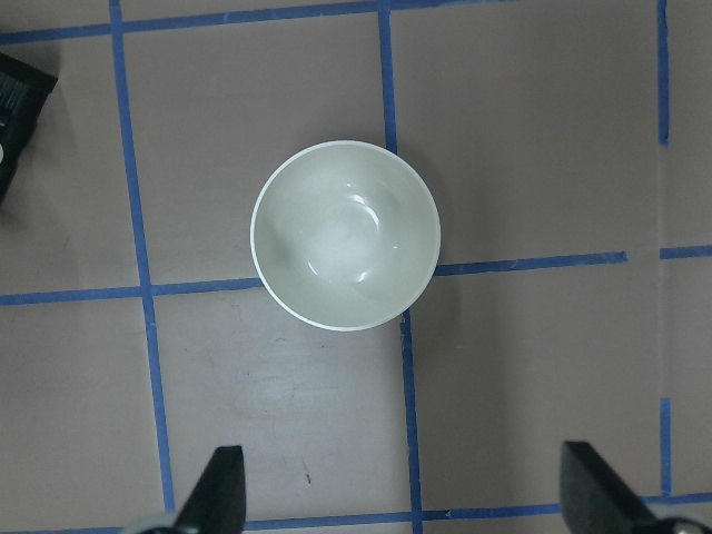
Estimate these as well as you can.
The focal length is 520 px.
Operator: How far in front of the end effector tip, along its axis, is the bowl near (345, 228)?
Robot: 32.5 cm
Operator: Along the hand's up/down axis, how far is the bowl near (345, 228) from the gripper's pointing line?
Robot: up 5.9 cm
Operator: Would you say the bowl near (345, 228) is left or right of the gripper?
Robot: left
